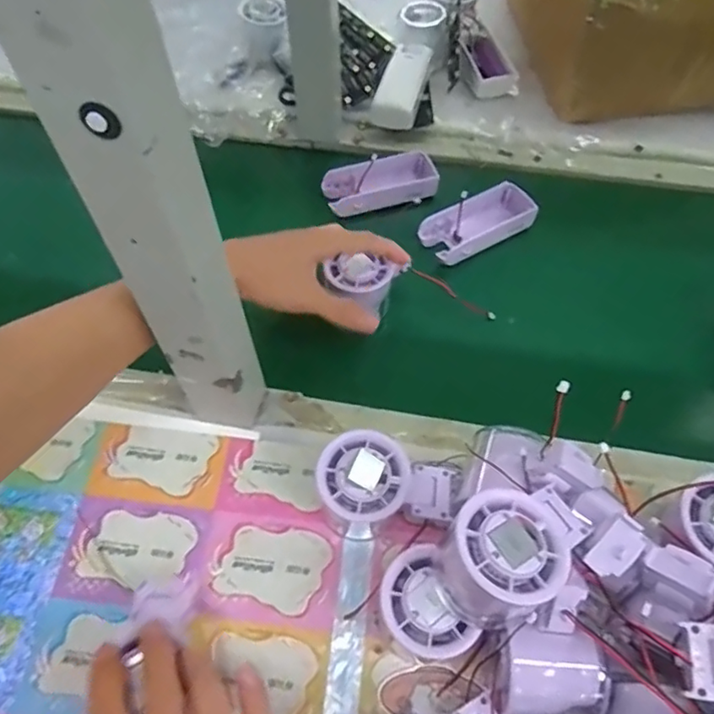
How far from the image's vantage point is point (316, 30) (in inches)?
20.83

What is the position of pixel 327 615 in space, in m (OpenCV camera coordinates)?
(-0.018, 0.164, 0.376)

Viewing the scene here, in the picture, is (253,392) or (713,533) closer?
(713,533)

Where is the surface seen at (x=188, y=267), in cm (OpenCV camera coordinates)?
(-8.2, -4.4, 28.9)

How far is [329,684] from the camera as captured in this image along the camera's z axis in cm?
35.7

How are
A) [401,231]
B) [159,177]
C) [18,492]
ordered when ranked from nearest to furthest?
[159,177] < [18,492] < [401,231]

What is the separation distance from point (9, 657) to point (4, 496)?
103 mm

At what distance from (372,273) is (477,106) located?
289 mm

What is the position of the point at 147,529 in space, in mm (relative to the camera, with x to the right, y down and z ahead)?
(-142, 117, 400)

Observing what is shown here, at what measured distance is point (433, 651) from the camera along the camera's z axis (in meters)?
0.32

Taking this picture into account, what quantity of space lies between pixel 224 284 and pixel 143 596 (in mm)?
191

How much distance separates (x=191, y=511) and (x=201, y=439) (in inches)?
2.02

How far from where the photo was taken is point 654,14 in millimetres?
540

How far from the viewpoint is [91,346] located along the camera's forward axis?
333 millimetres

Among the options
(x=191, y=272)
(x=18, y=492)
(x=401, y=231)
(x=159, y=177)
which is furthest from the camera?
(x=401, y=231)

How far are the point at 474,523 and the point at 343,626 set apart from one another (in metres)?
0.13

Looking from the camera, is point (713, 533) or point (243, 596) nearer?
point (713, 533)

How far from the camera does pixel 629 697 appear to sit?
0.32m

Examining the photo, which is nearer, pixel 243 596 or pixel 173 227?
pixel 173 227

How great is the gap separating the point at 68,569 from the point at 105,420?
0.10 m

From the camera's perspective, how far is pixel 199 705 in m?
0.29

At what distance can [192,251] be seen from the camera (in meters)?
0.28

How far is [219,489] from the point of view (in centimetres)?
41.3
